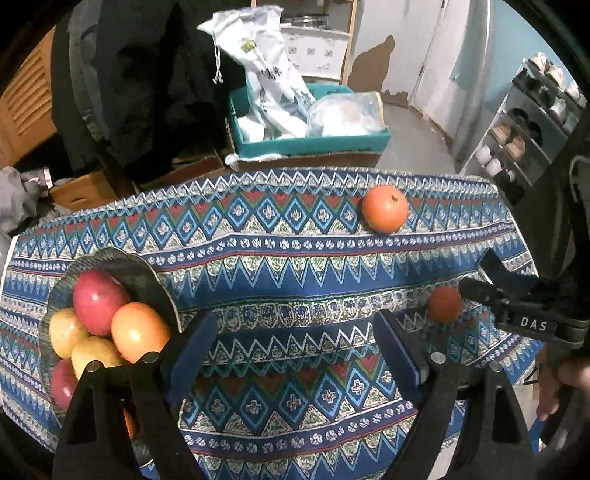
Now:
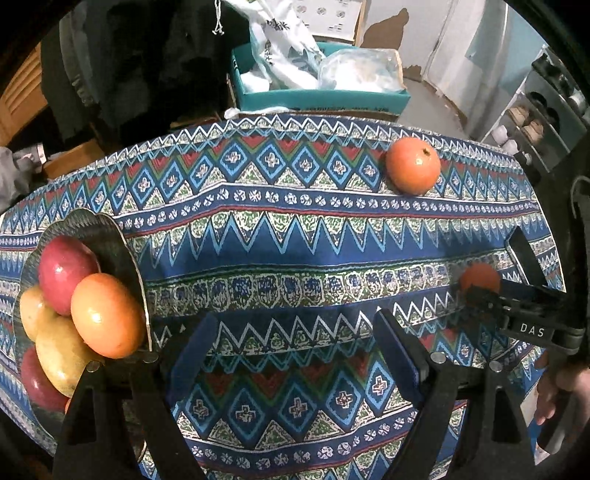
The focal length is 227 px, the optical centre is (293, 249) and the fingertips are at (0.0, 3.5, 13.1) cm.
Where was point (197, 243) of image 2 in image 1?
[213, 280]
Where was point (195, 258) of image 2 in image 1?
[212, 291]
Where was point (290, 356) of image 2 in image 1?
[287, 363]
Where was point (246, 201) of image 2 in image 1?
[250, 248]
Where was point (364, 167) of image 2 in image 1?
[344, 213]
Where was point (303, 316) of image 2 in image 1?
[295, 334]
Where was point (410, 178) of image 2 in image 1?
[381, 221]
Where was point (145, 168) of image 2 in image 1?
[163, 214]
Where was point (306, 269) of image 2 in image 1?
[297, 299]
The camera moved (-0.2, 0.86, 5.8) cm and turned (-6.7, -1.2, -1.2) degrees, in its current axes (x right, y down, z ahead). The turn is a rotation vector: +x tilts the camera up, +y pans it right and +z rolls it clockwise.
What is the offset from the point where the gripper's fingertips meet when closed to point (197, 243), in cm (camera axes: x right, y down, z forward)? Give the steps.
Match in image 1: (213, 280)
Lens distortion: small
With the camera's turn undone = (213, 280) rotated by (6.7, 1.2, 1.2) degrees = (219, 252)
Parallax in x = 219 - 197 = 22 px
Pixels from centre = 219 - 293 = -74 px
Depth = (focal length × move right - pixels from centre × move ahead) / parallax = (227 × (-0.2) - (-74) × 5.8) / 22 = (-45.4 - (-429.2)) / 22 = 383.8 / 22 = 17.4 cm
Right of the camera ≈ -7.9 cm
Down from the camera ≈ -0.5 cm
From the fingertips = (right, down, depth) - fingertips = (-7.9, -0.5, 17.4) - (0.0, 3.5, 13.1) = (-7.9, -4.0, 4.3) cm
If I closed now, would that point be between the fingertips? no
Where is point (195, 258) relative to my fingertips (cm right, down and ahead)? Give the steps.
Match in image 1: (212, 291)
Lens distortion: small
With the camera's turn undone = (212, 291) rotated by (6.7, 1.2, 1.2) degrees = (218, 262)
Parallax in x = 218 - 195 = 23 px
Pixels from centre = 218 - 293 = -75 px
Depth = (focal length × move right - pixels from centre × move ahead) / parallax = (227 × (-0.2) - (-75) × 5.8) / 23 = (-45.4 - (-435)) / 23 = 389.6 / 23 = 16.9 cm
Right of the camera ≈ -7.9 cm
Down from the camera ≈ 0.7 cm
From the fingertips = (right, down, depth) - fingertips = (-7.9, 0.7, 16.9) - (0.0, 3.5, 13.1) = (-7.9, -2.8, 3.8) cm
If I closed now, would that point be between the fingertips? no
